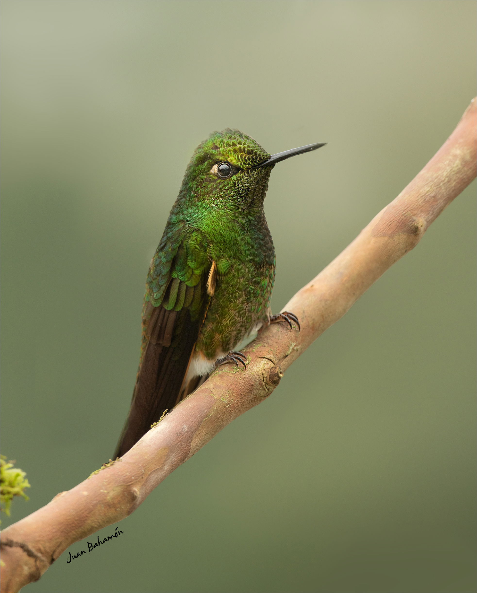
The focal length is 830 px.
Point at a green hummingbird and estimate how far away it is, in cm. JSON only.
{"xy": [205, 277], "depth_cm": 21.7}
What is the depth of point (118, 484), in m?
0.165
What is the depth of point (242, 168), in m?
0.211
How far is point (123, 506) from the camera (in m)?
0.164
